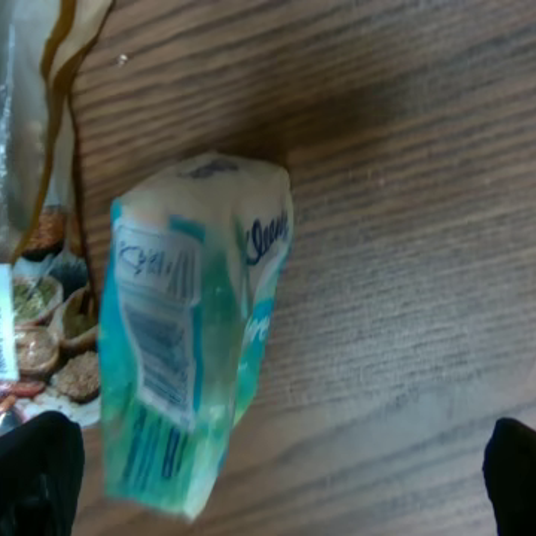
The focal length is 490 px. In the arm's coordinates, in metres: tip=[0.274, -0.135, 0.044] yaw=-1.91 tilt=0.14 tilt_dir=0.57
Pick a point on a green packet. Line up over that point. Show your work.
Green packet: at (203, 222)
Where the gripper would land: (294, 317)
Error right in the image ≈ -0.012 m
Error up in the image ≈ 0.044 m
Image right, in the arm's axes = (cos(yaw), sin(yaw)) = (cos(-1.91), sin(-1.91)) = (-0.333, -0.943)
Image up, in the arm's axes = (-sin(yaw), cos(yaw)) = (0.943, -0.333)
Move = error right · image right + error up · image up = -0.012 · (-0.333, -0.943) + 0.044 · (0.943, -0.333) = (0.045, -0.003) m
Target = tip + move = (0.274, -0.135) + (0.045, -0.003) = (0.319, -0.138) m
Length of the move = √(0.045² + (-0.003)²) = 0.045 m
Lined up to begin with (within 0.02 m)? 0.045 ≥ 0.02, so no
